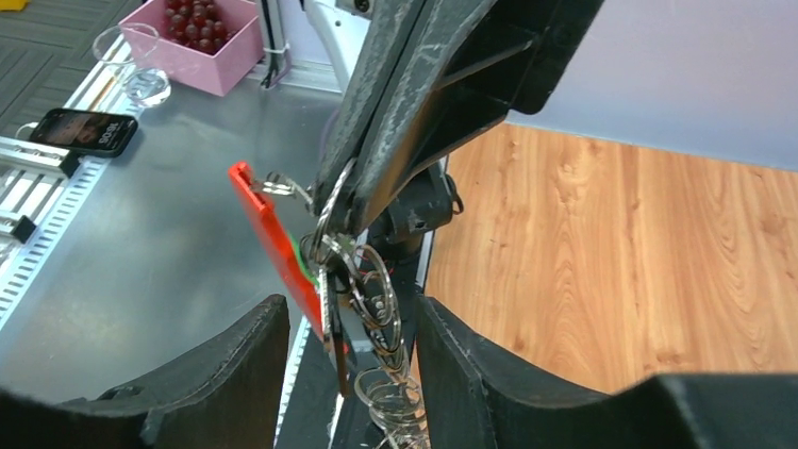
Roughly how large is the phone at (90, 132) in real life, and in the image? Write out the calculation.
Physical span ≈ 14.7 cm
Endpoints: (35, 127), (131, 137)
Apparent span = √((131 − 35)² + (137 − 127)²) = 97 px
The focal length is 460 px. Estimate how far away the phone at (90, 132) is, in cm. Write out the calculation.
Distance from the camera = focal length × physical span ÷ apparent span = 460 × 14.7 ÷ 97 = 69.7 cm
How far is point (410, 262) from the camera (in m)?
0.557
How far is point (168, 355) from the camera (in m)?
0.509
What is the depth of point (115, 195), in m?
0.622
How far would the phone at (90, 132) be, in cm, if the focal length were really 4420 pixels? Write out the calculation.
Distance from the camera = focal length × physical span ÷ apparent span = 4420 × 14.7 ÷ 97 = 669.8 cm
